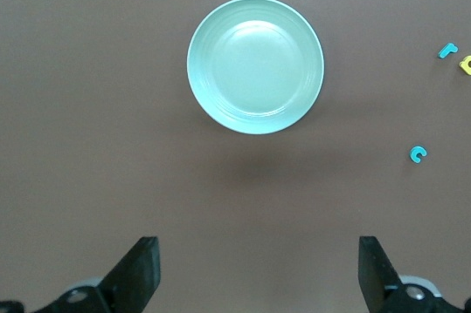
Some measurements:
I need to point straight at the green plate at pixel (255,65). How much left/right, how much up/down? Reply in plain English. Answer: About 0.03 meters to the left and 0.11 meters up.
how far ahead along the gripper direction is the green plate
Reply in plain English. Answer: 0.35 meters more.
